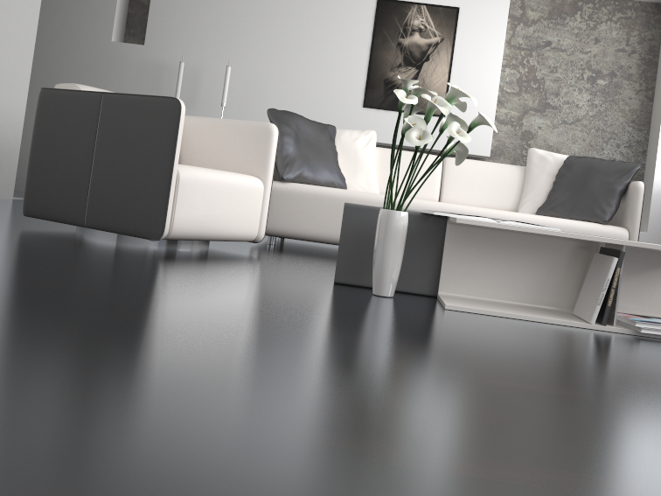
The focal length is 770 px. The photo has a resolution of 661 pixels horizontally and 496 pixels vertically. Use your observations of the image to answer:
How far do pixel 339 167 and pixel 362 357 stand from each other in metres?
3.28

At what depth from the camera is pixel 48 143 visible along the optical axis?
3.58 metres

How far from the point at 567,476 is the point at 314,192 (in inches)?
138

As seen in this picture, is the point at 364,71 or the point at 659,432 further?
the point at 364,71

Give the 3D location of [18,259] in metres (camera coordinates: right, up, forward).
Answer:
(-0.99, -0.03, 2.50)

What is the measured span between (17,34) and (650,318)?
4.62 m

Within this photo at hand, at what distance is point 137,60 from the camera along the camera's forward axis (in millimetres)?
7022

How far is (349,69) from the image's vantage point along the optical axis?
6854 millimetres

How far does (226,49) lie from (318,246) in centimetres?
276

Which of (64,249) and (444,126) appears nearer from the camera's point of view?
(444,126)

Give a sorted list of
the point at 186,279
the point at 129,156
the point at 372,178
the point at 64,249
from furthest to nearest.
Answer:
the point at 372,178 → the point at 129,156 → the point at 64,249 → the point at 186,279

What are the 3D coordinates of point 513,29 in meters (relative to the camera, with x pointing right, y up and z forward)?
(1.70, 2.03, 6.98)

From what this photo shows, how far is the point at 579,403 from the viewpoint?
1.49 meters

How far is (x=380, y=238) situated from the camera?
2.75 metres

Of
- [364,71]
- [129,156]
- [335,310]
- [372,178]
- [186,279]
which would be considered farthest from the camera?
[364,71]

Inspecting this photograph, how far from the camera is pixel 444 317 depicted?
8.06 ft

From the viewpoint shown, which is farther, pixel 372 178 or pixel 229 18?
pixel 229 18

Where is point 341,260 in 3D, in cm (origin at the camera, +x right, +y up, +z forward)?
(4, -5, 298)

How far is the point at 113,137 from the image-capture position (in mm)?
3382

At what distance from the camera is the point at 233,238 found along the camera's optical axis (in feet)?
12.1

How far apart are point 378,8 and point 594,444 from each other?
609 cm

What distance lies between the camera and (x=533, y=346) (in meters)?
2.10

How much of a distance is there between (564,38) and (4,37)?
4741mm
